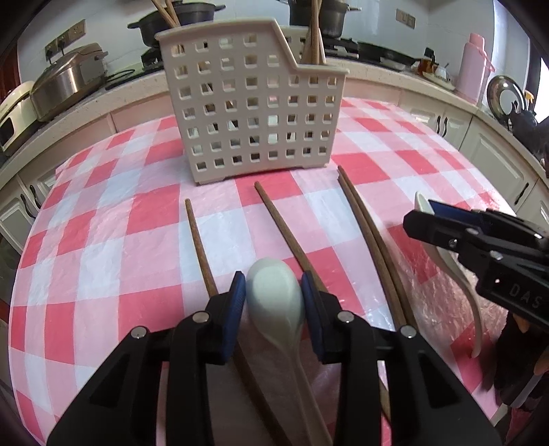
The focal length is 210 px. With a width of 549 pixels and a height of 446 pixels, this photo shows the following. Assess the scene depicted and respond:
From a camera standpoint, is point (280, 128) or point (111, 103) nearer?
point (280, 128)

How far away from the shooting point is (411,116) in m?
0.39

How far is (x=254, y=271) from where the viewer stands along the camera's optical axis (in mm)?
122

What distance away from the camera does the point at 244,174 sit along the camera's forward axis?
20.8 cm

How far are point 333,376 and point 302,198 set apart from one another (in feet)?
0.47

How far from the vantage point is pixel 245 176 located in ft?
0.67

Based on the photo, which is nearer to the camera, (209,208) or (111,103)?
(209,208)

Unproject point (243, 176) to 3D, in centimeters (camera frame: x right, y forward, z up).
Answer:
(-3.1, 20.6, 4.9)

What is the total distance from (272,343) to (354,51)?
0.79m

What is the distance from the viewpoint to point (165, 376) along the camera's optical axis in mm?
92

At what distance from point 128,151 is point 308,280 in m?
0.32

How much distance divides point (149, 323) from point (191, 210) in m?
0.10

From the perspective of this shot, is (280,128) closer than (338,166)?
Yes

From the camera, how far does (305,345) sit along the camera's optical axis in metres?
0.11

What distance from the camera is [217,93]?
0.13 meters

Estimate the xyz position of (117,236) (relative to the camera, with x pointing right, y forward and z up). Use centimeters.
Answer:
(-14.4, 15.7, -1.0)

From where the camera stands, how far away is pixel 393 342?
0.212ft
